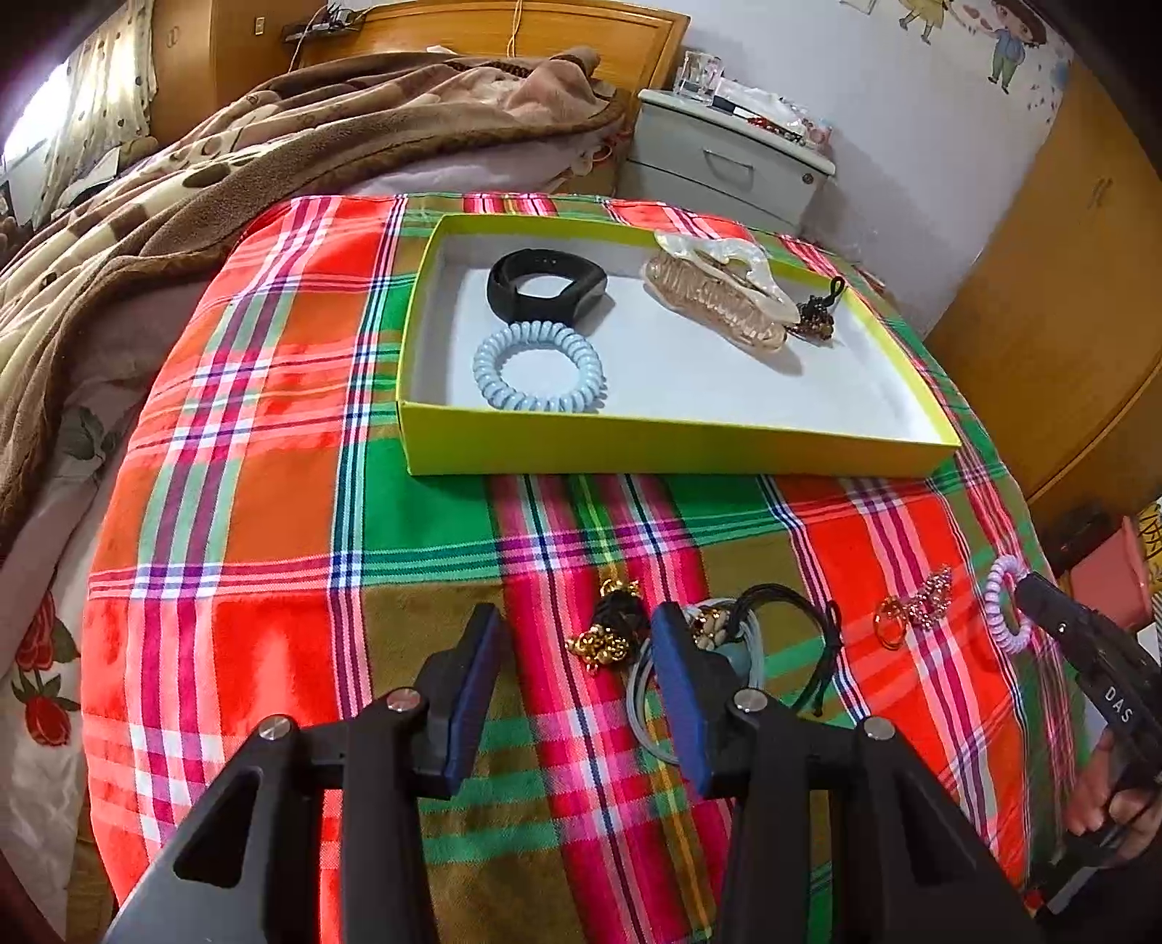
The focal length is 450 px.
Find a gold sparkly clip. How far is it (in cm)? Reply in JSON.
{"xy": [615, 630], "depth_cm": 12.1}
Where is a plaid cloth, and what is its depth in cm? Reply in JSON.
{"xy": [276, 565], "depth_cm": 11.8}
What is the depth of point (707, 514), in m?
0.162
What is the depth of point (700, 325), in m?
0.227
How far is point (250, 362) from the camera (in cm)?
15.8
